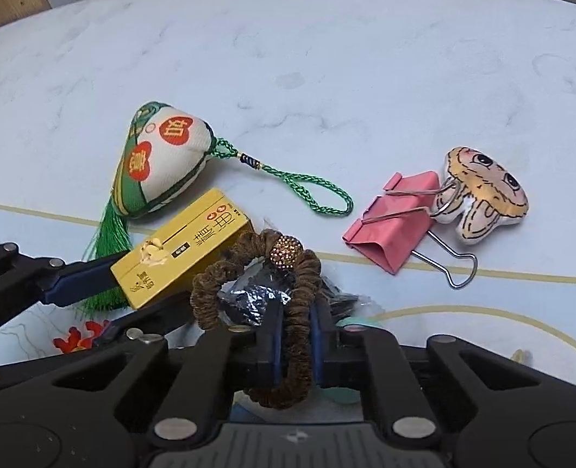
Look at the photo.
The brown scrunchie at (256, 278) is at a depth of 160 millimeters.
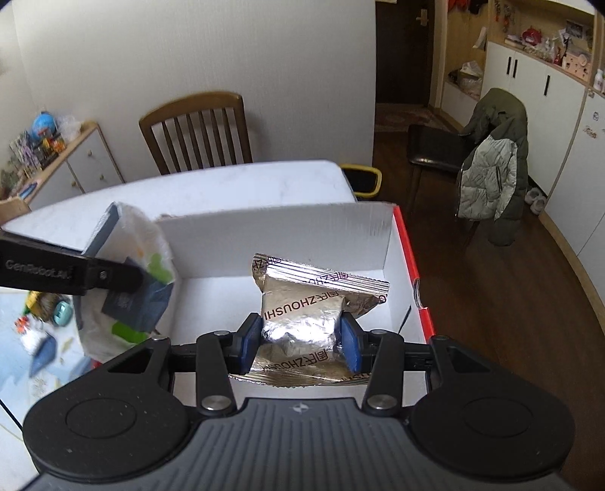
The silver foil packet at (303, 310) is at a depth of 145 millimeters.
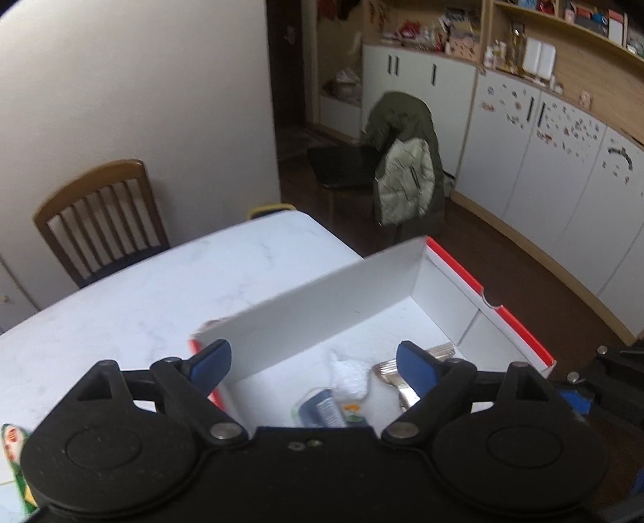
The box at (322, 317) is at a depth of 327 millimeters.
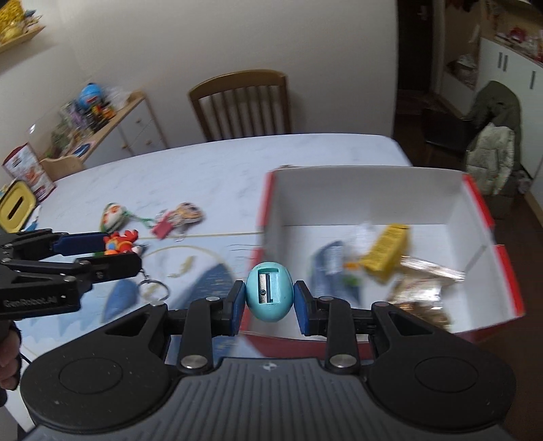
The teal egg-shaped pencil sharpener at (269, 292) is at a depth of 133 millimeters.
